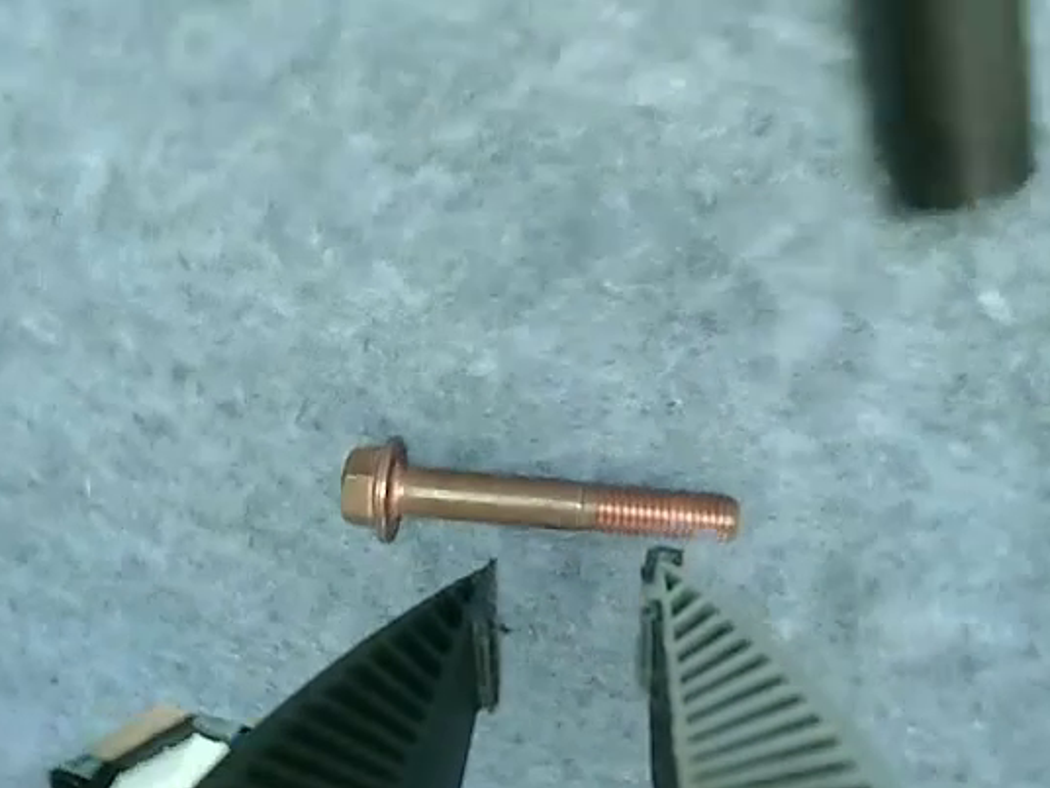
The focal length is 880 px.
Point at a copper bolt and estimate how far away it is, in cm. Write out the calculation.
Pixel: (382, 491)
Endpoints: (341, 490), (665, 490)
Apparent span = 665 − 341 = 324 px
Actual span ≈ 6.3 cm
Depth = focal length × actual span ÷ apparent span = 880 × 6.3 ÷ 324 = 17.1 cm
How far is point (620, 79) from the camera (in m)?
0.129
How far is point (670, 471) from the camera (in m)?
0.168
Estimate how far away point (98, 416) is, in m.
0.183
